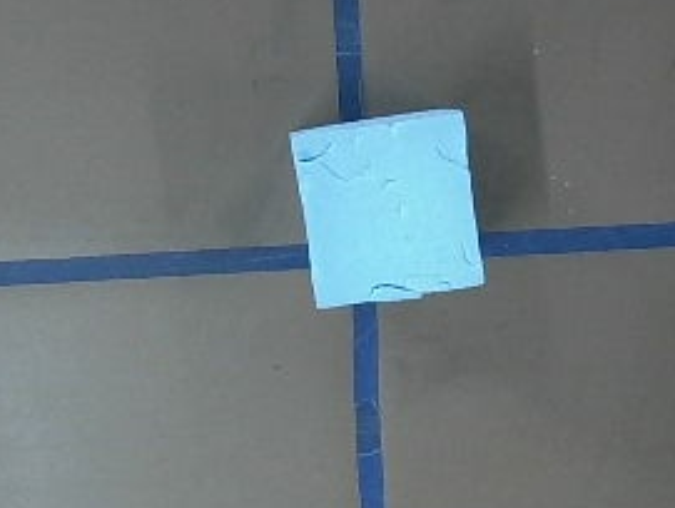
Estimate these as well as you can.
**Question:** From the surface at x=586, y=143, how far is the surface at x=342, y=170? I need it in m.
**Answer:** 0.11

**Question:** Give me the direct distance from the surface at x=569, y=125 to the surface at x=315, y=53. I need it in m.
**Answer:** 0.10

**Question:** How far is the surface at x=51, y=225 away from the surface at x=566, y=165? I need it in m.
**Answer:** 0.20

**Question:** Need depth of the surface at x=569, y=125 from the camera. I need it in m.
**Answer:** 0.45

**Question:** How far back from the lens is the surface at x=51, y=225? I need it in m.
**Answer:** 0.46

